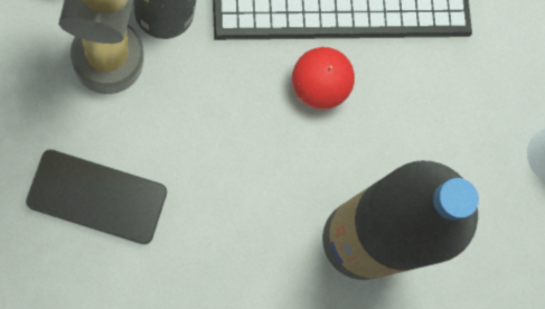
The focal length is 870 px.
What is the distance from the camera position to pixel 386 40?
1028 mm

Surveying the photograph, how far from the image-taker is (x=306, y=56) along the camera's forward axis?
95.5 centimetres

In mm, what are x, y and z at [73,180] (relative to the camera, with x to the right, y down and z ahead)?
(-216, 29, 936)

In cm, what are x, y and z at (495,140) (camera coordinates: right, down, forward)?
(25.4, -1.6, 102.1)

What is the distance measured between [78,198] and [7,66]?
0.17 m

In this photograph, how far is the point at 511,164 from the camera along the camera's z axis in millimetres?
1018

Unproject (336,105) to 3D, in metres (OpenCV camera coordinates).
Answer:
(0.070, -0.054, 0.967)

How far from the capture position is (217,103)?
0.98 meters

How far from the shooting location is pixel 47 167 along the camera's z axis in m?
0.94

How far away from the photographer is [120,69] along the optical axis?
37.03 inches

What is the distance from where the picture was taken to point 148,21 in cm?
94.8

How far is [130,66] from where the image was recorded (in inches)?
37.12

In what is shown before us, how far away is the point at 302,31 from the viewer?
100.1 cm
